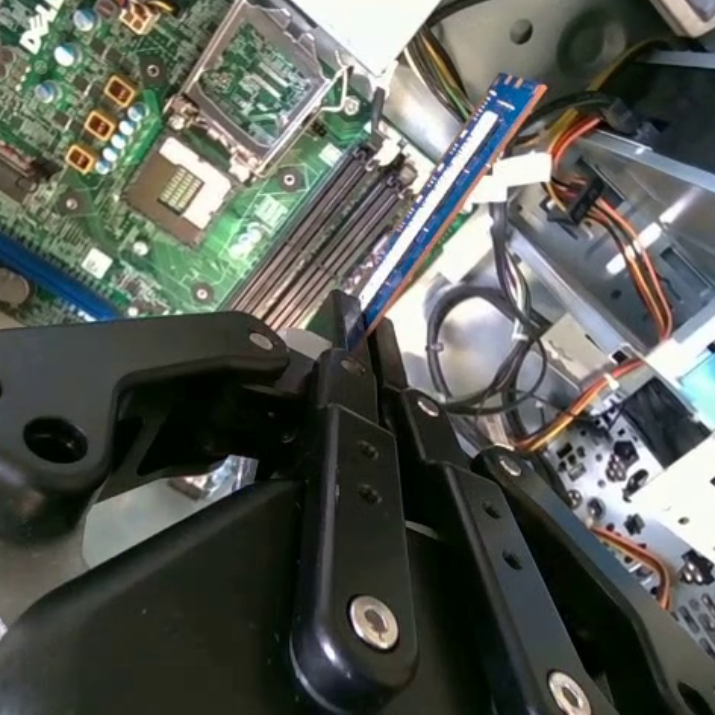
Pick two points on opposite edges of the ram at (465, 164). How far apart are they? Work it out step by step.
Actual size: about 6.6 cm
Edge pixels: (363, 316), (523, 80)
Apparent size = sqrt((523 - 363)^2 + (316 - 80)^2) = 285 px
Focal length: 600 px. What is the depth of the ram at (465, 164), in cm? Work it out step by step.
Depth = focal length * actual size / apparent size = 600 * 6.6 / 285 = 13.9 cm
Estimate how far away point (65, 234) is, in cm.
29.7
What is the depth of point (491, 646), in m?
0.07
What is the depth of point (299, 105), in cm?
25.3
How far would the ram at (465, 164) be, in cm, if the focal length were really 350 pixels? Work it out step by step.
Depth = focal length * actual size / apparent size = 350 * 6.6 / 285 = 8.1 cm
